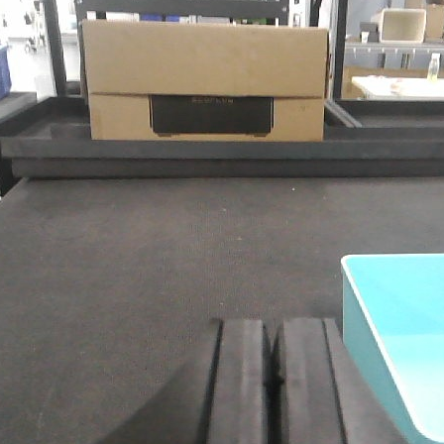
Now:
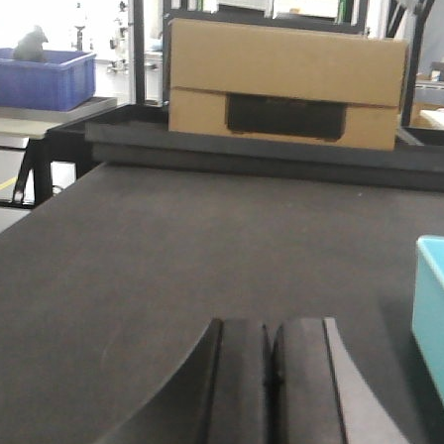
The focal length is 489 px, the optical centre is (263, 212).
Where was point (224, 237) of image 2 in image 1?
[158, 258]
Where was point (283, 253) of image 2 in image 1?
[219, 270]
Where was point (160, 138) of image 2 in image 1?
[82, 148]
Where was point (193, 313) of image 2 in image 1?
[130, 356]
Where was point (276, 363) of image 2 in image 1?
on the gripper
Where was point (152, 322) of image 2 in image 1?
[86, 373]
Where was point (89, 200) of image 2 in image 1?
[12, 228]
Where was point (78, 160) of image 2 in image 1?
out of view
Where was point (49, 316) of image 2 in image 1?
out of view
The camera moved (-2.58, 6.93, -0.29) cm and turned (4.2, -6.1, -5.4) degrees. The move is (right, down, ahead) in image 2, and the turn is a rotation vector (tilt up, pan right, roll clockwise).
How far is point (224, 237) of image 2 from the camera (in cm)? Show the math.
Match in image 1: (158, 258)
Lens distortion: small
With the camera's turn undone = (158, 258) rotated by (-4.2, 6.1, 5.4) degrees = (205, 286)
Parallax in y = 286 - 237 = 49 px
Pixels from centre = 286 - 212 = 74 px
Depth = (focal length × move down - pixels from centre × move ahead) / parallax = (489 × 6.93 - 74 × (-0.29)) / 49 = (3388.77 - (-21.46)) / 49 = 3410.23 / 49 = 69.6 cm
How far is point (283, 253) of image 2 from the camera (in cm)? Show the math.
Match in image 1: (219, 270)
Lens distortion: small
With the camera's turn undone = (219, 270) rotated by (-4.2, 6.1, 5.4) degrees = (264, 304)
Parallax in y = 304 - 253 = 51 px
Pixels from centre = 304 - 212 = 92 px
Depth = (focal length × move down - pixels from centre × move ahead) / parallax = (489 × 6.93 - 92 × (-0.29)) / 51 = (3388.77 - (-26.68)) / 51 = 3415.45 / 51 = 67.0 cm
